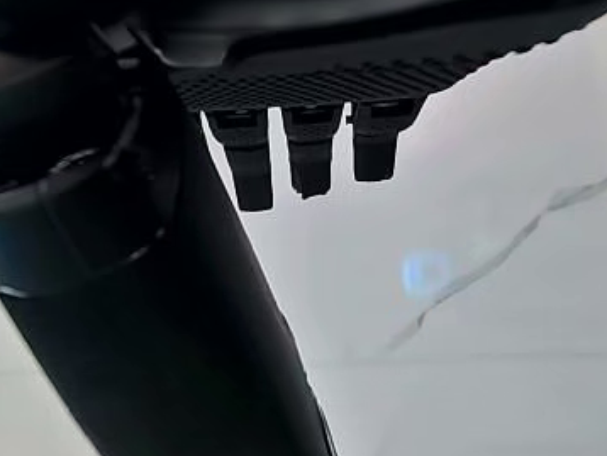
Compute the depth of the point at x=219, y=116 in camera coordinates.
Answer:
0.101 metres
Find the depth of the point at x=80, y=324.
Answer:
0.063 metres
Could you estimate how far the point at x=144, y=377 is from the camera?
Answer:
0.068 metres
